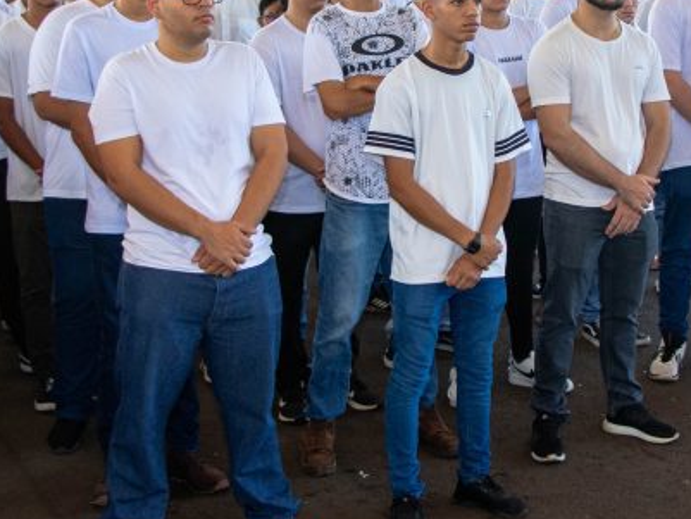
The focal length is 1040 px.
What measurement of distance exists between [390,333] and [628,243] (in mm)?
1836

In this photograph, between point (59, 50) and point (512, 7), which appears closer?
point (59, 50)

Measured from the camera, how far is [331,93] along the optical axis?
4.05 metres

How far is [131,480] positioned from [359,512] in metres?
0.91

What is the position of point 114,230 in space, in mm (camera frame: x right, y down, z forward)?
(-857, -113, 3928)

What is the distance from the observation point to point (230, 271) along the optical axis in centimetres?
315

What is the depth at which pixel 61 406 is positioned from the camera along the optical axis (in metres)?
4.48

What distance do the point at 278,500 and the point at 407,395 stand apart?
1.80 ft

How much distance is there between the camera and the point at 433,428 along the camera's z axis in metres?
4.33

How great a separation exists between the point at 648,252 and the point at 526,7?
3122mm

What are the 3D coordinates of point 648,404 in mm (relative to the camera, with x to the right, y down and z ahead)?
(1391, 660, 4760)

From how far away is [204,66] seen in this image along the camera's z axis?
319cm

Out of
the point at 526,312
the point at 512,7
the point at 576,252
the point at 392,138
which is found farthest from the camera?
the point at 512,7

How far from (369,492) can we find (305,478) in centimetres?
28

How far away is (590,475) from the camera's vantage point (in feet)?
13.4

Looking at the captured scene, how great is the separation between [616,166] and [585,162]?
16cm

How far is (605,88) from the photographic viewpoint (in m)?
4.03

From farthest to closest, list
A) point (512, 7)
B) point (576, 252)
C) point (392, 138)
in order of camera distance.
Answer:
point (512, 7)
point (576, 252)
point (392, 138)

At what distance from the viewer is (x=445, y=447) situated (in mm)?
4282

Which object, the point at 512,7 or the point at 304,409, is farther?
the point at 512,7

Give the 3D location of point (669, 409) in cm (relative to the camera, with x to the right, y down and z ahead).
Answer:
(146, 67, 469)

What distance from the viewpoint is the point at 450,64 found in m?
3.54
